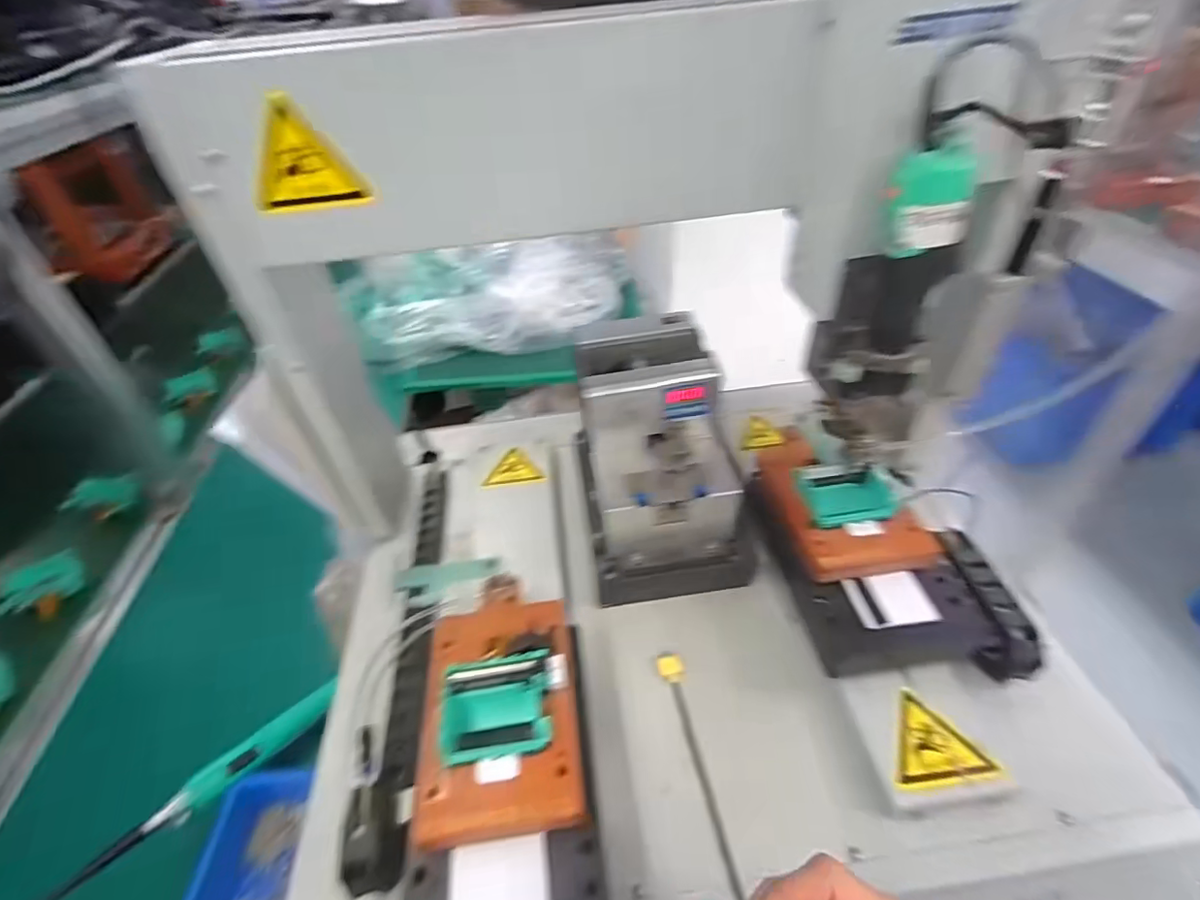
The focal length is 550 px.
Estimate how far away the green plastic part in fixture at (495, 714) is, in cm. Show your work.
Edge pixels: (495, 658), (495, 759)
Actual span ≈ 6.7 cm
Apparent span = 759 - 658 = 101 px
Depth = focal length × actual span / apparent span = 550 × 6.7 / 101 = 36.5 cm
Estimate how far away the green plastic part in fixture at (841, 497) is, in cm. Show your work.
Edge pixels: (802, 501), (896, 487)
Actual span ≈ 8.3 cm
Apparent span = √((896 - 802)² + (501 - 487)²) = 95 px
Depth = focal length × actual span / apparent span = 550 × 8.3 / 95 = 48.1 cm
